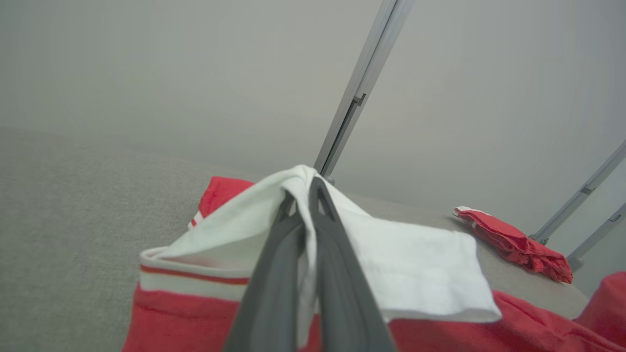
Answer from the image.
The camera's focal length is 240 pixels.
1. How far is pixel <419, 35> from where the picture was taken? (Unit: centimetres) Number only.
57.5
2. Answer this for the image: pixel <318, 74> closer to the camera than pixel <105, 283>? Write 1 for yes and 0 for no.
0
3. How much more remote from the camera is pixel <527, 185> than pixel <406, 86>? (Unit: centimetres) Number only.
25.8
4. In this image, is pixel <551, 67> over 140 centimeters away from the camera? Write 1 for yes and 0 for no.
0
